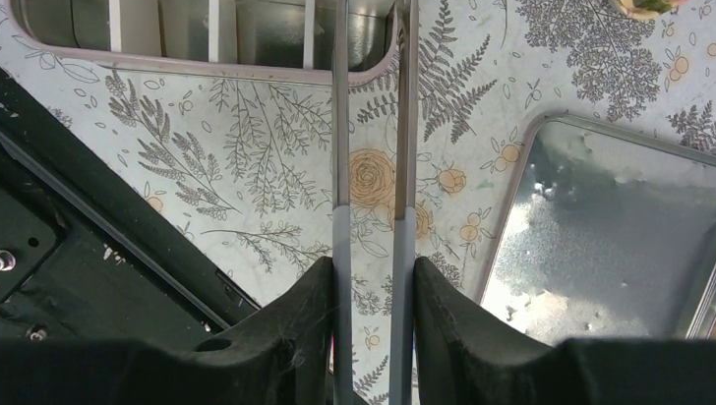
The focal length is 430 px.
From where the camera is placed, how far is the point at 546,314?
1.011 feet

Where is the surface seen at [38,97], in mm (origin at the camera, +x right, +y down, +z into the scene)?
(-191, -63, 263)

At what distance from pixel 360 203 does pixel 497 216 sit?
0.315ft

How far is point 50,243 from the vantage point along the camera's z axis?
0.887ft

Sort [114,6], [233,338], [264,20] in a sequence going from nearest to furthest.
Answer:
[233,338]
[114,6]
[264,20]

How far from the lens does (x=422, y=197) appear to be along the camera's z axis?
0.942ft

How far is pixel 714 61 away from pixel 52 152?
0.45 meters

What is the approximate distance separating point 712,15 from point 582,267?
0.19 m

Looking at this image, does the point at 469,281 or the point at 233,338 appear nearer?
the point at 233,338

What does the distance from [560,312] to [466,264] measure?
84mm

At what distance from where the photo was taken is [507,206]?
0.958 feet

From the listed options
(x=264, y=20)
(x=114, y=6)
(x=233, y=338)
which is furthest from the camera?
(x=264, y=20)

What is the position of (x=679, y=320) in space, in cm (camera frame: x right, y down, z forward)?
(25.1, 9.3, 31.6)

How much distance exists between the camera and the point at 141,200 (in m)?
0.28

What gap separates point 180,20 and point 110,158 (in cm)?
9.6

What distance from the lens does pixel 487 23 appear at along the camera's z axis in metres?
0.27

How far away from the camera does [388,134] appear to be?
10.98 inches

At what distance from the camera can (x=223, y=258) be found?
0.29 meters

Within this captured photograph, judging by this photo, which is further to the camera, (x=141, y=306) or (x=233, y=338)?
(x=141, y=306)

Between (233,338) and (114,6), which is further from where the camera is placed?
(114,6)

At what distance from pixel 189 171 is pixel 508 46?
0.22m

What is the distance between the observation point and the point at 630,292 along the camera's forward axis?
30.9 cm

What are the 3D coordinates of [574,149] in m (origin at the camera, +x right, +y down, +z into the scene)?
(0.150, -0.036, 0.288)
